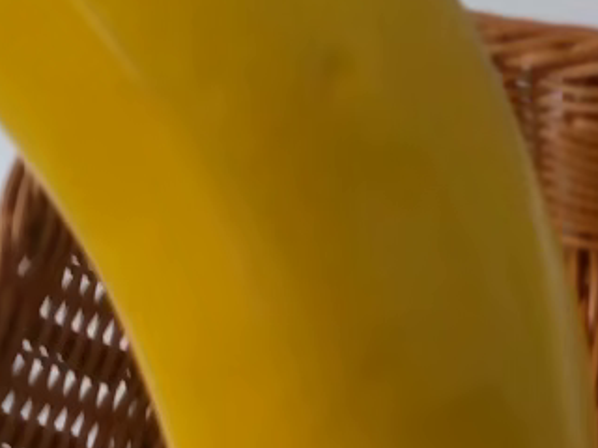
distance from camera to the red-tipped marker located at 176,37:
No red-tipped marker in view
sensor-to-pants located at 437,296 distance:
Not in view
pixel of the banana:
327,195
